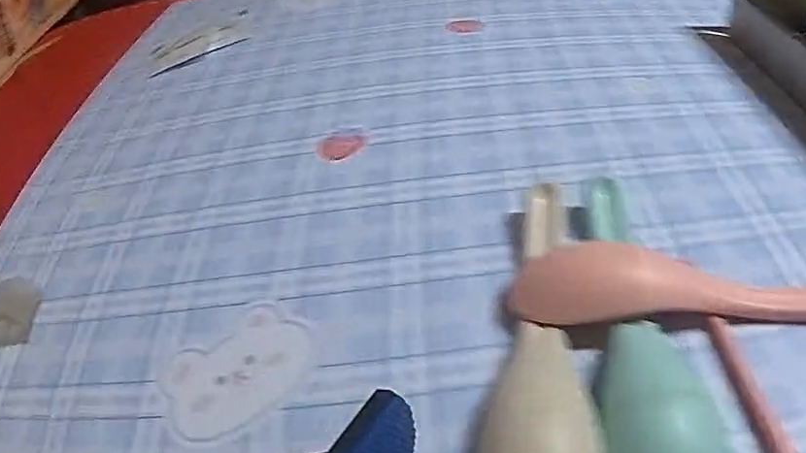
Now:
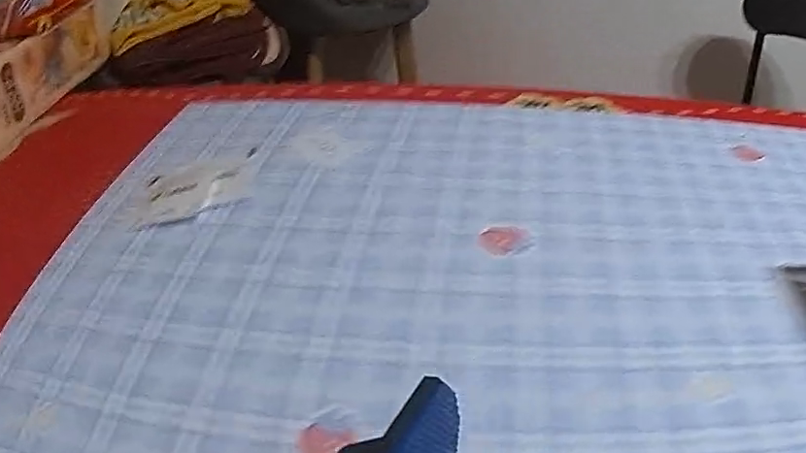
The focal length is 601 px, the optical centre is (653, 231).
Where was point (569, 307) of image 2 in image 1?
[524, 54]
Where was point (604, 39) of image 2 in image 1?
out of view
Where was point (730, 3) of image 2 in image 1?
out of view
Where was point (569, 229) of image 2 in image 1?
[517, 16]
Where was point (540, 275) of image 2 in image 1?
[498, 40]
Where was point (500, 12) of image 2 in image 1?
out of view
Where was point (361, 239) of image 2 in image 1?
[351, 40]
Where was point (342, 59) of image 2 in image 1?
out of view
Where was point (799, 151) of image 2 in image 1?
out of view
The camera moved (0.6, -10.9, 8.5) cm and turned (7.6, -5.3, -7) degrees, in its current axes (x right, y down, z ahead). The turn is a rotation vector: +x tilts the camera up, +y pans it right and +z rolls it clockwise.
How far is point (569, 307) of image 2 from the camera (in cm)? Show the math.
Match in image 1: (524, 54)
Lens distortion: too large to triangulate
Estimated depth ≈ 29.9 cm
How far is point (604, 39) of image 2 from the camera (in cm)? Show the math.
Match in image 1: out of view, so can't triangulate
Estimated depth ≈ 121.8 cm
